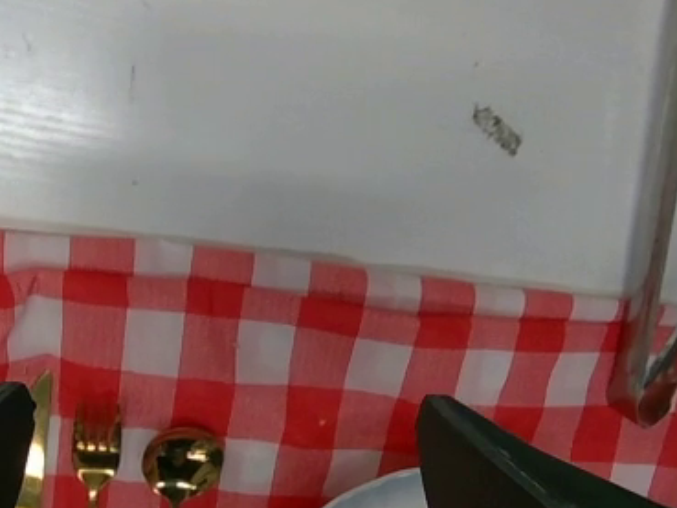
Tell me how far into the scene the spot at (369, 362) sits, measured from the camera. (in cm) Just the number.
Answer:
35.4
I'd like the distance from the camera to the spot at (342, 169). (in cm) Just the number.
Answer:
34.9
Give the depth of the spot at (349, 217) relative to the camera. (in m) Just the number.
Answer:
0.354
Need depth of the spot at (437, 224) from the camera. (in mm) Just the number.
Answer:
367
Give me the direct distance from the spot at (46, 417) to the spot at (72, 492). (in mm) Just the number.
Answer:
43
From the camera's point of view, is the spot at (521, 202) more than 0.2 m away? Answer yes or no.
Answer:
Yes.
